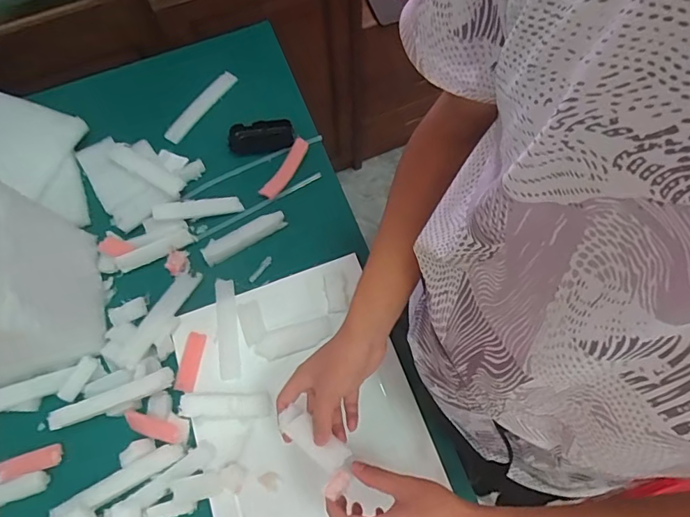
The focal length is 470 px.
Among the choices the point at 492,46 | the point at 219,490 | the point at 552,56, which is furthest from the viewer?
the point at 219,490

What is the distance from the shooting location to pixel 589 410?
1.059 feet

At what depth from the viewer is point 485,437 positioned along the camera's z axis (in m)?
0.481

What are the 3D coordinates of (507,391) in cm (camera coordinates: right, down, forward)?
(12.0, 9.8, 34.9)

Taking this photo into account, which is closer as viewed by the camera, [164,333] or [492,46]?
[492,46]

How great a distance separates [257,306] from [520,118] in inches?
20.31

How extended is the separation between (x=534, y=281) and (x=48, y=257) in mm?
616

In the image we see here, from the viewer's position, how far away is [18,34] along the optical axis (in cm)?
81.2

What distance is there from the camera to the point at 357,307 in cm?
47.0

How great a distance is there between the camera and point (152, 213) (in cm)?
74.9

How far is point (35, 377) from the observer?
66.1cm

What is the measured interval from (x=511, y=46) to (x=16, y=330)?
1.915 feet

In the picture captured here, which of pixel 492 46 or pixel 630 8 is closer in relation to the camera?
pixel 630 8

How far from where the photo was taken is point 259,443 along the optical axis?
63.6 cm

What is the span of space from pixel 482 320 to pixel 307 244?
1.478ft

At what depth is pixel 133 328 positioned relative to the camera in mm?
682

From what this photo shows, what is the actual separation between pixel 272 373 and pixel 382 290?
27.9 centimetres

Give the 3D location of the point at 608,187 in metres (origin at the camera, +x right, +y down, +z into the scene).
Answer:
(0.129, -0.035, 0.231)

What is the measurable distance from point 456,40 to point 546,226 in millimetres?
140

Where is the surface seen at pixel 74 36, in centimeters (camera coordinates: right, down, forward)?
(-48.7, -40.0, 84.9)

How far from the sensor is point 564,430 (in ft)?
1.193

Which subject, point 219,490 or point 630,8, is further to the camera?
point 219,490

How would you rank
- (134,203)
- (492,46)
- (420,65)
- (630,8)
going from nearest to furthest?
(630,8)
(492,46)
(420,65)
(134,203)
